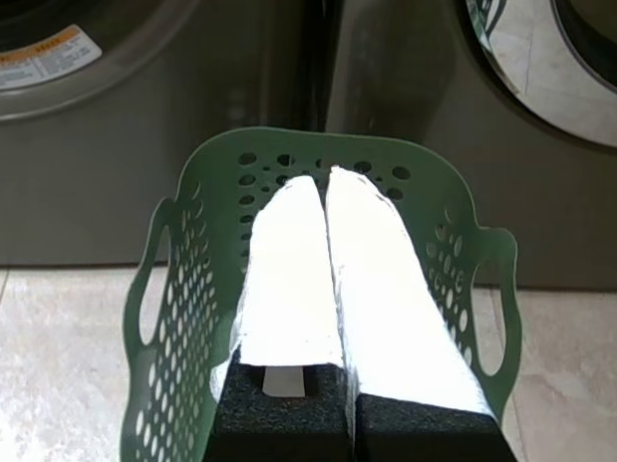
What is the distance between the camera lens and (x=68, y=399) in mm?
771

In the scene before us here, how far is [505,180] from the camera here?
0.719 m

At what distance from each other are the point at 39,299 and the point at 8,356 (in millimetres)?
88

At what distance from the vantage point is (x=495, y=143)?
0.673 meters

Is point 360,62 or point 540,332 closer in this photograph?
point 360,62

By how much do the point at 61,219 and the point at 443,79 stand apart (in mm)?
482

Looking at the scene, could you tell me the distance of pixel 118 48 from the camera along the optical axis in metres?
0.609

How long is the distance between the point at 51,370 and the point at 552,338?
0.658 metres

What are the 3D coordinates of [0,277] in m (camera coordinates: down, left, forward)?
(0.064, 0.424, 0.861)

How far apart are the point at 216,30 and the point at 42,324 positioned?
47.4 cm

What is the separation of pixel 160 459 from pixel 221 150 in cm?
28.8

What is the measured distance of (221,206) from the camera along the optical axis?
0.678m

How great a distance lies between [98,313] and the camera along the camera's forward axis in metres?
0.845

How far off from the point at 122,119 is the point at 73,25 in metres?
0.106

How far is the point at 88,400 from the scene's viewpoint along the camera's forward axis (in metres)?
0.774

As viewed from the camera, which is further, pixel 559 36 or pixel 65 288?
pixel 65 288

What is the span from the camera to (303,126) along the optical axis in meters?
0.723

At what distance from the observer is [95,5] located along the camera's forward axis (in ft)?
1.911

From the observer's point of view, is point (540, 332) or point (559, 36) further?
point (540, 332)

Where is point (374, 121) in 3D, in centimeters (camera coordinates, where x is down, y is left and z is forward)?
(-11.4, -6.7, 67.4)

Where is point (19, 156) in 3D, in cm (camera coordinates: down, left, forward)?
(-8.1, 31.7, 68.6)
